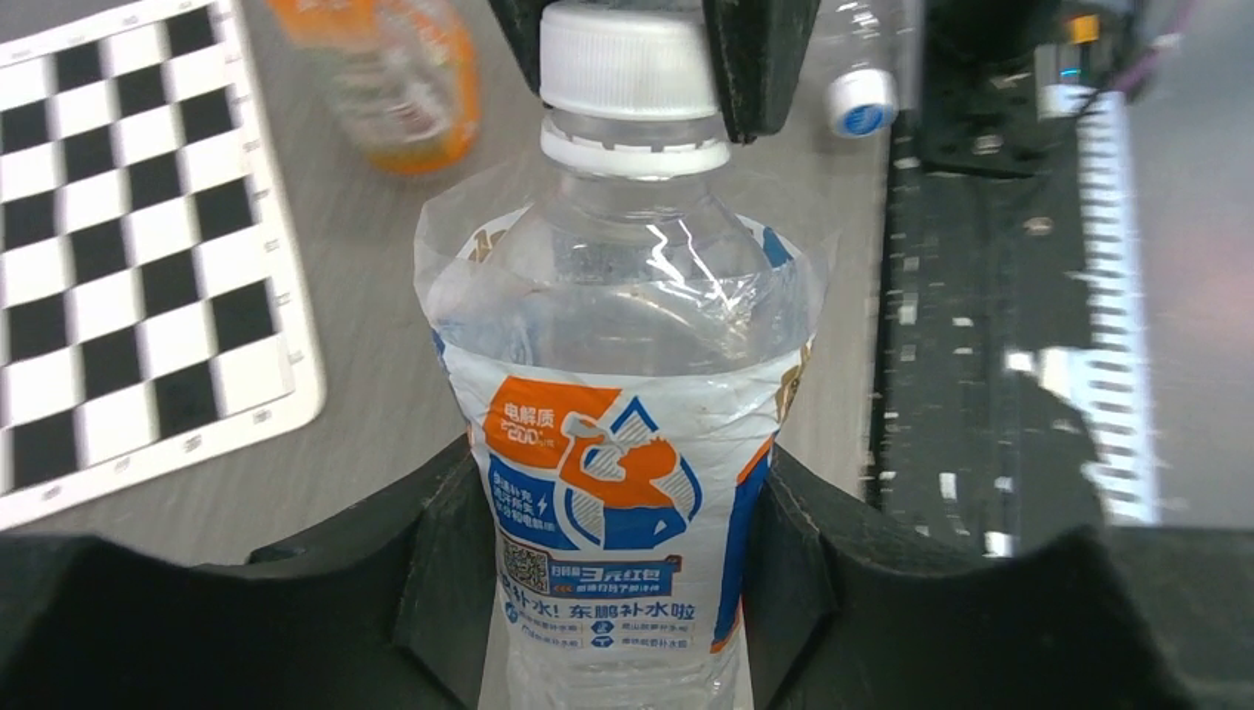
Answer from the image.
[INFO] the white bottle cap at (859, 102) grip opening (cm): 3.6
